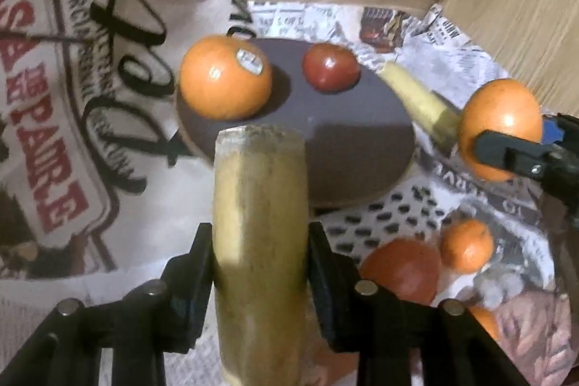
<question>If a divider were set up midway between the small red fruit @ (x=329, y=66) and the orange @ (x=225, y=78), which compartment would the small red fruit @ (x=329, y=66) end up in, from the camera's view: left or right?</question>
<answer>right</answer>
<question>Which direction, left or right, in the image should the orange @ (x=225, y=78) be carried to place it onto the small red fruit @ (x=329, y=66)?</question>
<answer>right</answer>
